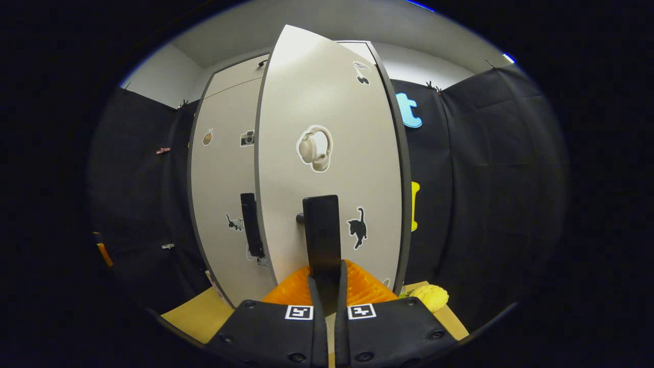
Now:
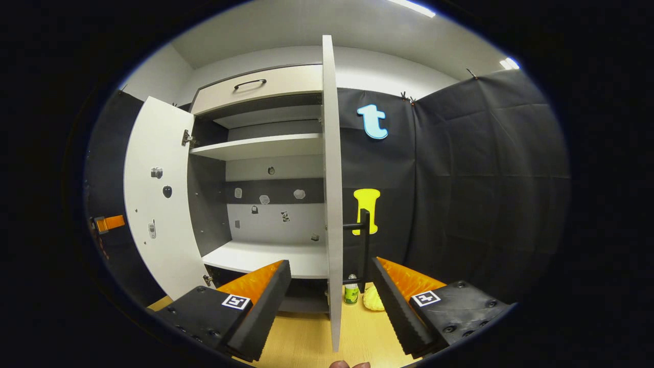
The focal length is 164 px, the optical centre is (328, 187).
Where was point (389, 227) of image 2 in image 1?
[428, 223]
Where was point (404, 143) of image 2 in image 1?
[438, 132]
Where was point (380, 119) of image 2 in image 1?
[412, 108]
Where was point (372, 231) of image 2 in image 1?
[413, 228]
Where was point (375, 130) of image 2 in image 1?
[409, 118]
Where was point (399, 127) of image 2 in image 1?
[431, 116]
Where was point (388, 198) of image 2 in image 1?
[427, 191]
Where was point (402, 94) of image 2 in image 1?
[428, 83]
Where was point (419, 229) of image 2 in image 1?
[458, 224]
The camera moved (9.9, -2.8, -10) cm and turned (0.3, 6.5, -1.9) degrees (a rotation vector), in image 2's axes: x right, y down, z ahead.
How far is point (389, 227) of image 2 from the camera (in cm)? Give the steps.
Same point in image 1: (428, 223)
Lens distortion: too large to triangulate
Estimated depth: about 100.2 cm
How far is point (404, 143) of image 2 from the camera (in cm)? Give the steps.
Same point in image 1: (438, 132)
Lens distortion: too large to triangulate
Estimated depth: about 101.4 cm
